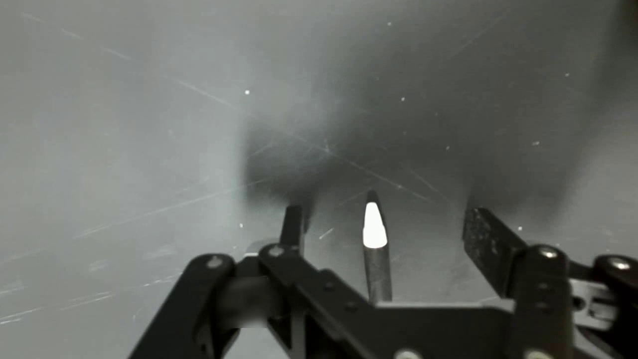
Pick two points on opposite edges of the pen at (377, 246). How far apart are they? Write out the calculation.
Actual span ≈ 1.2 cm
Edges: (363, 248), (388, 246)
Span in the image = √((388 - 363)² + (248 - 246)²) = 25 px
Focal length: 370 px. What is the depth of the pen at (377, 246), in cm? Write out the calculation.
Depth = focal length × actual span / span in the image = 370 × 1.2 / 25 = 17.8 cm
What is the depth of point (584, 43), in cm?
14.6
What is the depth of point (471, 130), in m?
0.157
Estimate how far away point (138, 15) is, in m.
0.146
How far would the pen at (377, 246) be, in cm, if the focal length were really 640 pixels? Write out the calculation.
Depth = focal length × actual span / span in the image = 640 × 1.2 / 25 = 30.7 cm
